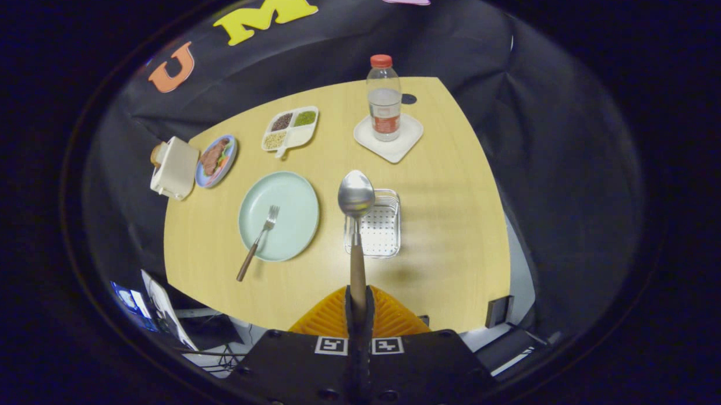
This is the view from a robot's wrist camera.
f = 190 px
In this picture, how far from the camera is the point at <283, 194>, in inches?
~15.1in.
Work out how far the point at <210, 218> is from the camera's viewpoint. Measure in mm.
~403mm.
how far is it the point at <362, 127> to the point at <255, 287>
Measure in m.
~0.489m.
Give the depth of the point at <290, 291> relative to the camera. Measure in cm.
~31.1cm.
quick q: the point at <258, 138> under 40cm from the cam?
No.
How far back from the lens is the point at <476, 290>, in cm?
~25.9cm.
